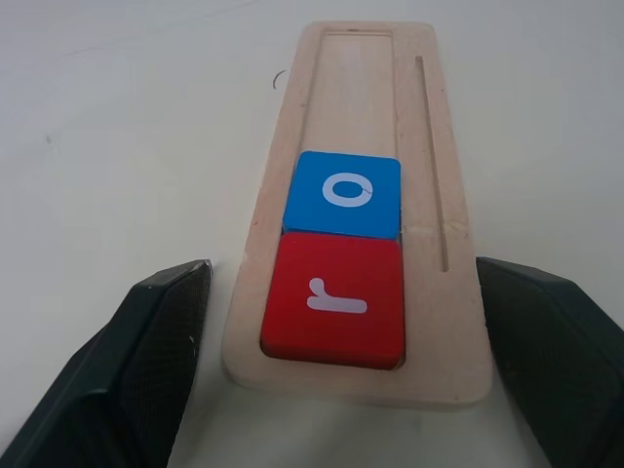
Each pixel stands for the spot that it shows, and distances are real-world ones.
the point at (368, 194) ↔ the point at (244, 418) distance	6.2 cm
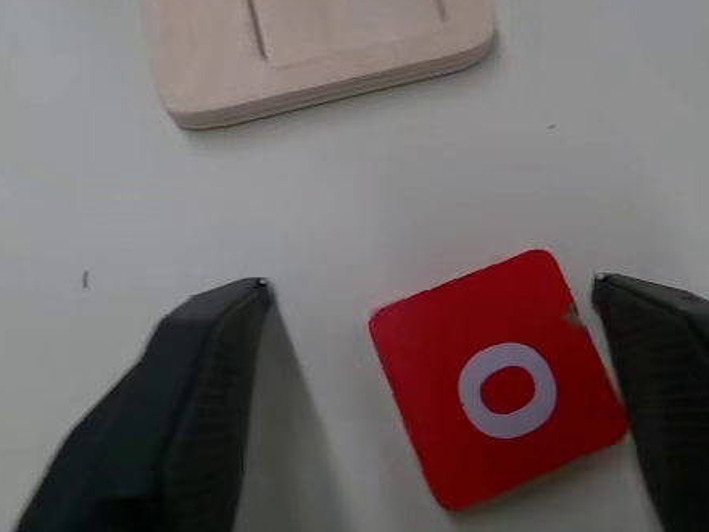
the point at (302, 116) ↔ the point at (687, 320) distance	7.7 cm
